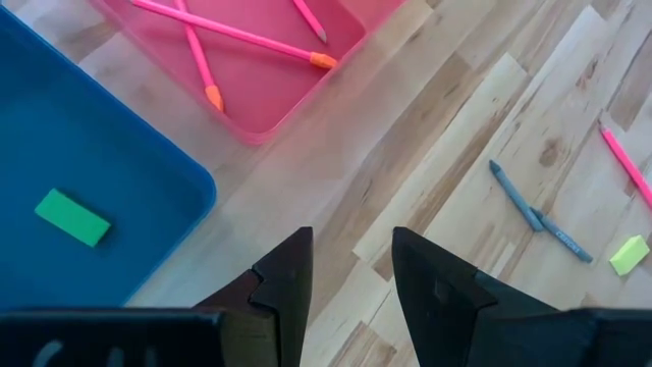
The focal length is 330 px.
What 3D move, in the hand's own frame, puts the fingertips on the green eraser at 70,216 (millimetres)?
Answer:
197 millimetres left, 46 millimetres down, 117 millimetres forward
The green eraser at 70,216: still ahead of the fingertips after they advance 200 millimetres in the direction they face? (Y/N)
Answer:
N
